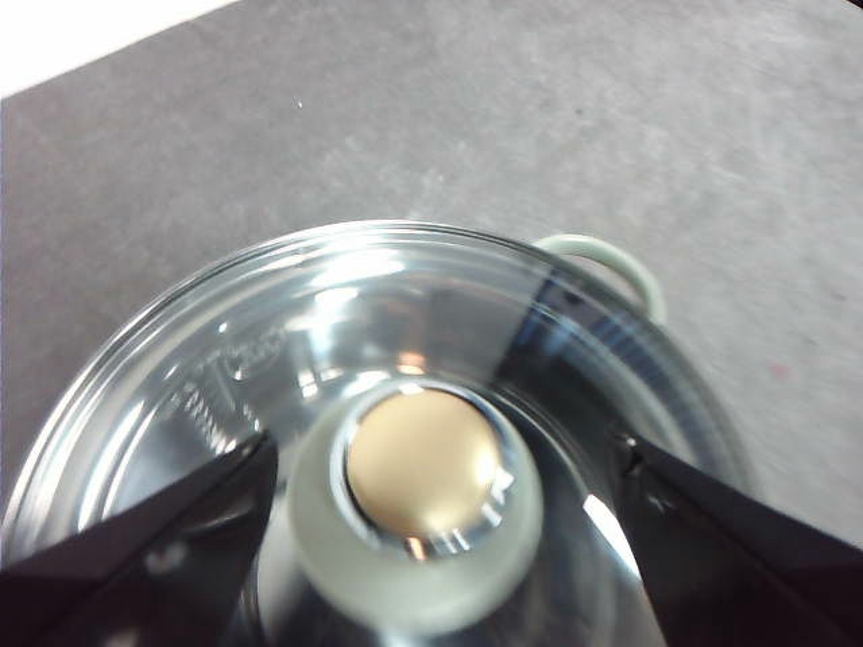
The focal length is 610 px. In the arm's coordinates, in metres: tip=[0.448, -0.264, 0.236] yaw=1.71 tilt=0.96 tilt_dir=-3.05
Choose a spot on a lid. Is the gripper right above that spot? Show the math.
Lid: at (483, 383)
Spot straight below the gripper: (434, 482)
Gap right in the picture: about 0.030 m
Gap up in the picture: about 0.090 m
Picture right, in the arm's axes = (cos(yaw), sin(yaw)) = (cos(1.71), sin(1.71)) = (-0.139, 0.990)
Picture up, in the arm's axes = (-sin(yaw), cos(yaw)) = (-0.990, -0.139)
Move = gap right * picture right + gap up * picture up = 0.030 * (-0.139, 0.990) + 0.090 * (-0.990, -0.139) = (-0.093, 0.017) m
Goal = tip + move = (0.448, -0.264) + (-0.093, 0.017) = (0.355, -0.247) m
Distance to move = sqrt((-0.093)^2 + 0.017^2) = 0.095 m
Lined up (within 0.02 m)? 0.095 >= 0.02, so no
